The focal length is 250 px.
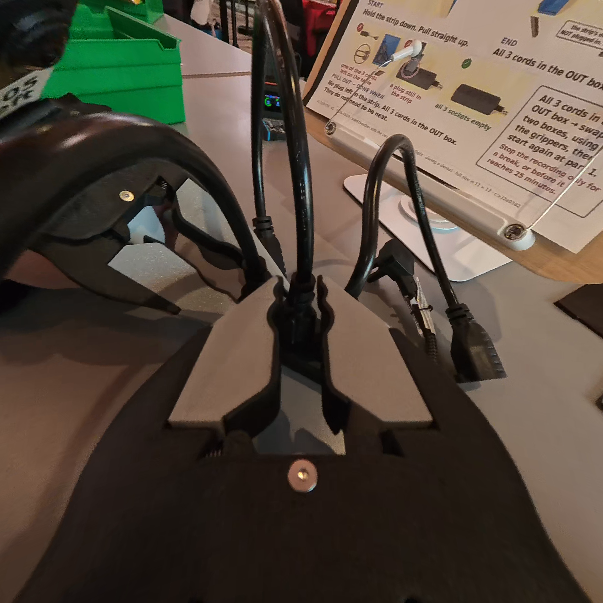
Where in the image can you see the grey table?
[98, 368]

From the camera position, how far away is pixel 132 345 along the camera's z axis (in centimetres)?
19.1

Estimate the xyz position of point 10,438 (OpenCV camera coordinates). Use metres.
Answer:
(-0.170, 0.080, 0.148)

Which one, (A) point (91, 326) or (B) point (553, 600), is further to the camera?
(A) point (91, 326)

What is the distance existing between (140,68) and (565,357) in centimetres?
60.4

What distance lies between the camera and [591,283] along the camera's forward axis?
18.1cm

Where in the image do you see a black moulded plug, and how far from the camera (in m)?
[298,323], 0.165 m

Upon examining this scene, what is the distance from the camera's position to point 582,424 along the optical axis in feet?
0.652

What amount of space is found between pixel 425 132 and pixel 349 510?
0.276 m

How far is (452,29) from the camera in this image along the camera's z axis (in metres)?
0.207

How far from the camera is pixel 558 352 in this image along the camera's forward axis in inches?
9.41

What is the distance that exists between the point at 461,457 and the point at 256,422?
0.165 feet

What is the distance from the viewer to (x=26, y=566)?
0.120 m

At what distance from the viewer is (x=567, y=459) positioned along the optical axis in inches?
7.13

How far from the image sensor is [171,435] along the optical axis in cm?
6.0

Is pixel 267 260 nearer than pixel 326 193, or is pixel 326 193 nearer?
pixel 267 260

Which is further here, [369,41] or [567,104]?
[369,41]

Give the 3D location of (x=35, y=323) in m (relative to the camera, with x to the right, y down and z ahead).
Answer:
(-0.201, 0.017, 0.191)

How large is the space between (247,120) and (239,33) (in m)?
5.814
